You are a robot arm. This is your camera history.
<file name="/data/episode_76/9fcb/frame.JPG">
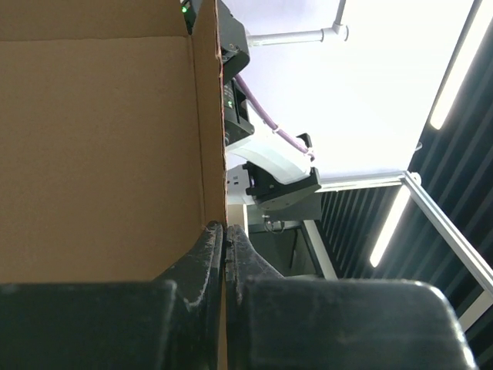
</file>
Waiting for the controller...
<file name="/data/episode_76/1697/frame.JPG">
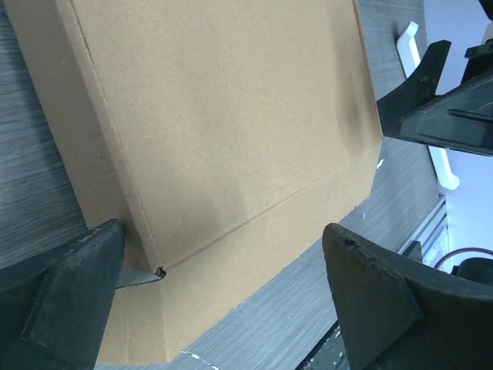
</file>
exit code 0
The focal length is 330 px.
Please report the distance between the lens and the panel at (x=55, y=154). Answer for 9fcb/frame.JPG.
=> Approximately 0.189 metres.
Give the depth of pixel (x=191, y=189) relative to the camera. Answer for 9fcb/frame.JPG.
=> Approximately 0.196 metres.
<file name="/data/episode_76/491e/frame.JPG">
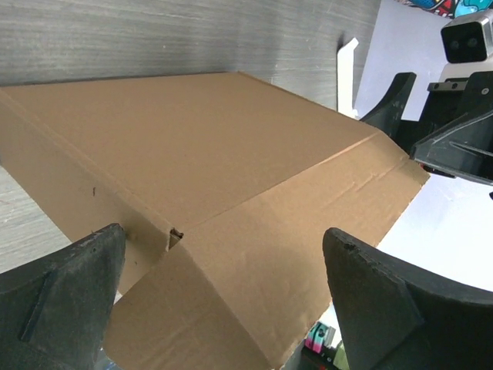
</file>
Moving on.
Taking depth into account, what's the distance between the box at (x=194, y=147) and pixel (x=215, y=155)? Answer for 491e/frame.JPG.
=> Approximately 0.014 metres.
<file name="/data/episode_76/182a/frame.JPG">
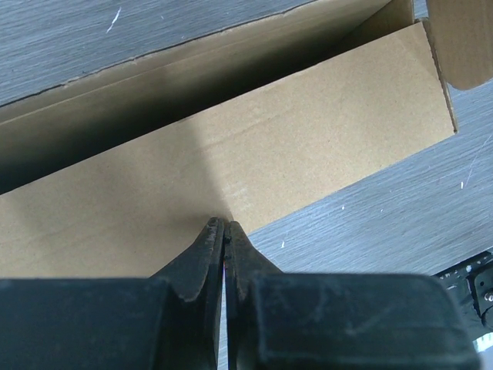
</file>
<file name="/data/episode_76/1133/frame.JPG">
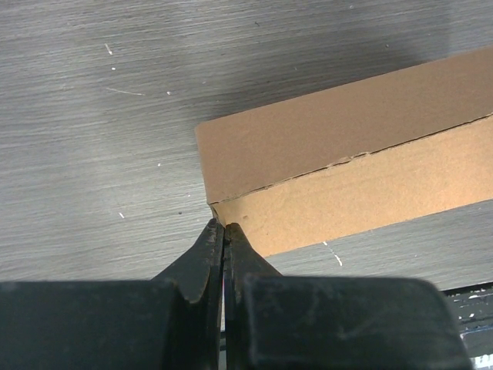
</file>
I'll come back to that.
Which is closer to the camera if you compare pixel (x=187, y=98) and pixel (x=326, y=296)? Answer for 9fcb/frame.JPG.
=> Pixel (x=326, y=296).
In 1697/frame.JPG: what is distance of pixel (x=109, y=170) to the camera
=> Approximately 0.138 metres.
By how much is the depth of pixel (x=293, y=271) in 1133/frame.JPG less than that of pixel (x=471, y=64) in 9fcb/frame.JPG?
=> 1.777 metres.
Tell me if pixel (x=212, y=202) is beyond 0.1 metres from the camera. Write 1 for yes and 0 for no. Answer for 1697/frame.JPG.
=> 1
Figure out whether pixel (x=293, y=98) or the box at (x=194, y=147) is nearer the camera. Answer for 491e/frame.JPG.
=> The box at (x=194, y=147).
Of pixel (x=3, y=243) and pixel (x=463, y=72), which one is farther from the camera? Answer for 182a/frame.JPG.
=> Pixel (x=463, y=72).
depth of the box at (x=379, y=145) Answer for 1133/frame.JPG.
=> Approximately 0.159 metres.
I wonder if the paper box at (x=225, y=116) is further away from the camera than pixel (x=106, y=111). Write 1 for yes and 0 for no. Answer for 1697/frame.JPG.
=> 1
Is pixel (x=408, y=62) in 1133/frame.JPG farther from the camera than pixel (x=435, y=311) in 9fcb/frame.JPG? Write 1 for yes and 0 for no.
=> 1
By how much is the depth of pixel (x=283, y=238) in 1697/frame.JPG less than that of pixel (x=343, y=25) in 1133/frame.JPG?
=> 0.116 metres.
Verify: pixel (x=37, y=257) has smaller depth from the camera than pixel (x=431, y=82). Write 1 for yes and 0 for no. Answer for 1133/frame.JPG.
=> 0
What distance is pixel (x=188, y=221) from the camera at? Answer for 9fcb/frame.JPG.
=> Approximately 0.194 metres.
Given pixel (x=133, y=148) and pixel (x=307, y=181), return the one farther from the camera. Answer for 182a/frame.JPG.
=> Pixel (x=307, y=181).
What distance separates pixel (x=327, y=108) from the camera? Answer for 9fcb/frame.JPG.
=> Approximately 0.920 metres.
